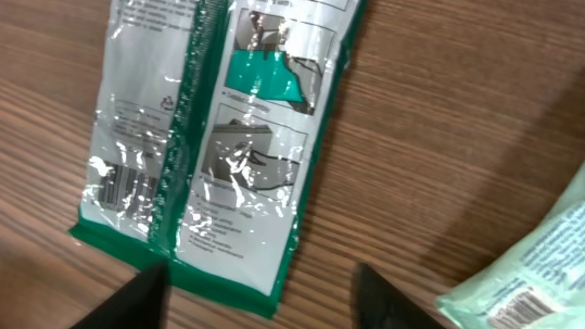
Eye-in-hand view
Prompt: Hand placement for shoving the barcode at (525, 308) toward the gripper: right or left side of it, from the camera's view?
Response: right

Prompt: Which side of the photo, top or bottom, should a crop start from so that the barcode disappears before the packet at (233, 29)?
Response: bottom

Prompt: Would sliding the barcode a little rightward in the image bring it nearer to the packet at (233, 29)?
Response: no

